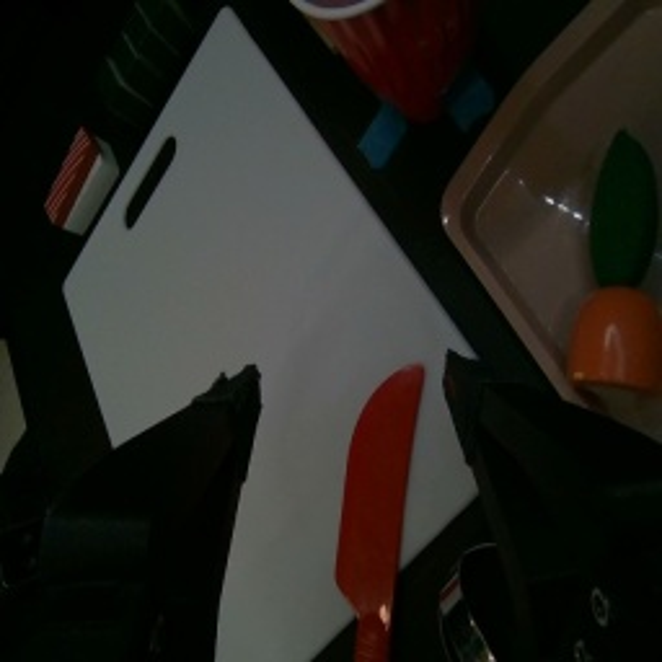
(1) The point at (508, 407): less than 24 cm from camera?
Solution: yes
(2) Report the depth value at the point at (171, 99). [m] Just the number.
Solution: 0.438
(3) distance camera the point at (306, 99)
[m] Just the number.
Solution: 0.352
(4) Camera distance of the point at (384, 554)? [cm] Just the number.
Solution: 26.6
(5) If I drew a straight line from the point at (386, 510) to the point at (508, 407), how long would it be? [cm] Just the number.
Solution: 18.1
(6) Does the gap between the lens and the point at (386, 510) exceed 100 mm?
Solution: yes
